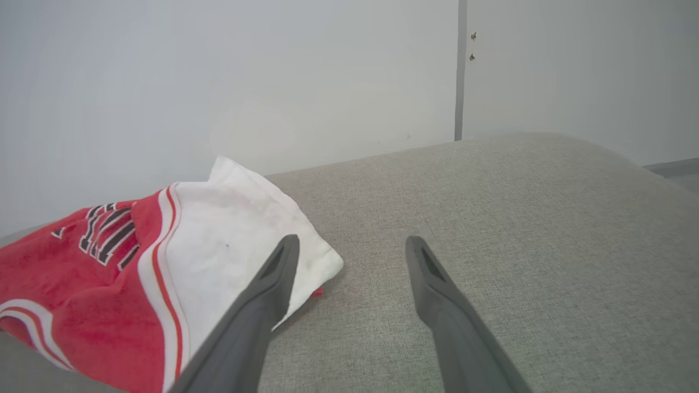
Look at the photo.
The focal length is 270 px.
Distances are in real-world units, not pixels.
Next, the distance between the point at <492, 77> and the point at <235, 25>. No need to be exact.
=> 0.50 m.
The point at <331, 331> is how far from the point at <489, 297>? No need to be exact.
=> 0.11 m.
How much distance lies between the point at <516, 61> and the point at <111, 272>, point to point? No need to be exact.
=> 0.70 m.
